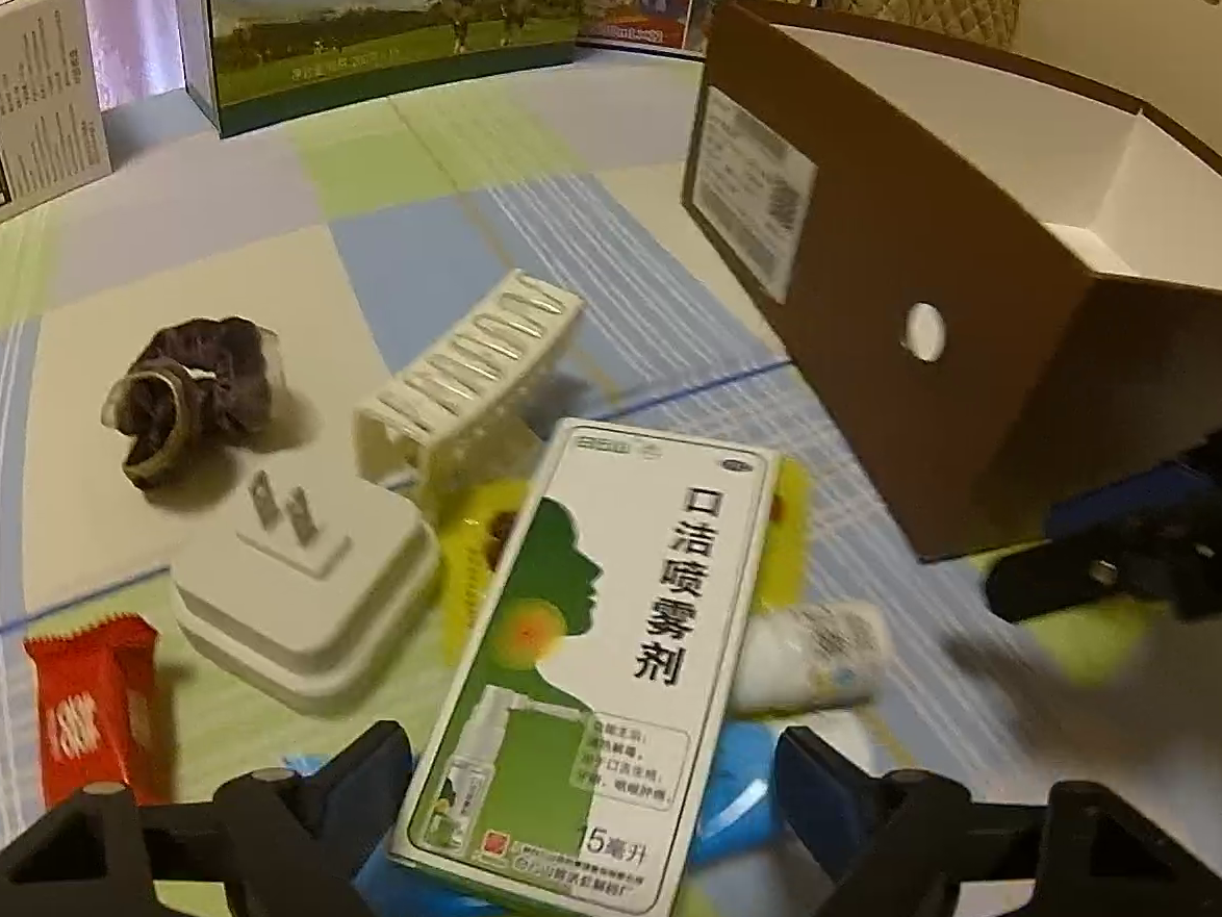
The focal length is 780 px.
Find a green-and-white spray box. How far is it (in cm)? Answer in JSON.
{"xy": [600, 659], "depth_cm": 15.3}
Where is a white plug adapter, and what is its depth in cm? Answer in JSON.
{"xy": [308, 596], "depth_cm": 18.8}
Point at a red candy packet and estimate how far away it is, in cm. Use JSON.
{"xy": [95, 716], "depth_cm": 15.9}
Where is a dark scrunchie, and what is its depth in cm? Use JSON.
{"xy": [194, 399], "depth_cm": 20.8}
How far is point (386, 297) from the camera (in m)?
0.306
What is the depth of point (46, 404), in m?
0.250
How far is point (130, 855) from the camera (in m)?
0.072
